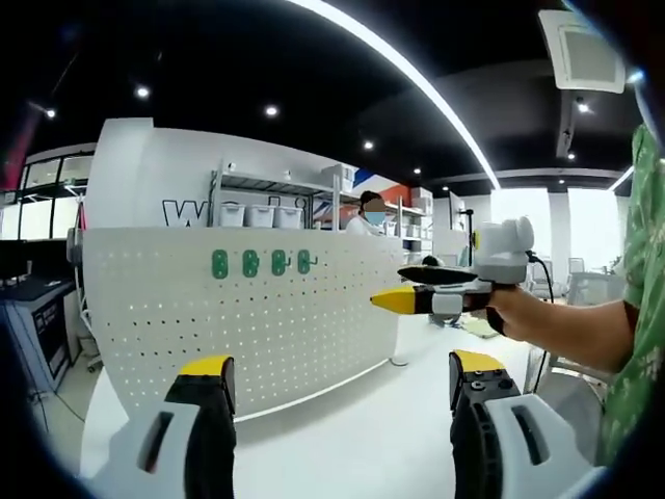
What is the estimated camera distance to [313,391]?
0.429 meters

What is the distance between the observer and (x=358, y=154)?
12.173ft

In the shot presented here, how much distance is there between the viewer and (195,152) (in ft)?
6.833

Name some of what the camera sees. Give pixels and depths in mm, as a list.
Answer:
- white table (342,438): 297 mm
- white pegboard (249,311): 337 mm

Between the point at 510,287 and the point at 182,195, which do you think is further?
the point at 182,195

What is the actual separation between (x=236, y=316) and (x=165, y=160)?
2.699 metres

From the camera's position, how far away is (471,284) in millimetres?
207

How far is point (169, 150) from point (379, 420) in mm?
3037

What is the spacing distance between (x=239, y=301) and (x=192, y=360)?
134 millimetres

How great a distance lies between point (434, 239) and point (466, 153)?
254.1cm

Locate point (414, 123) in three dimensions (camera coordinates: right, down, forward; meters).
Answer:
(1.132, -1.954, 2.709)

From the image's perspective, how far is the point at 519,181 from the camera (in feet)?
12.637

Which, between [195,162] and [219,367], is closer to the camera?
[219,367]

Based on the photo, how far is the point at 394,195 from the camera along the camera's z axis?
465.9 cm

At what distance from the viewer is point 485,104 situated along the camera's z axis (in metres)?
1.846

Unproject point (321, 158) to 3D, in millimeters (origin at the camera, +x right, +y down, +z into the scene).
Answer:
(-268, -1576, 3366)

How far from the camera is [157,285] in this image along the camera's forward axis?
23.7 centimetres

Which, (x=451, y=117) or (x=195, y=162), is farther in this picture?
(x=195, y=162)
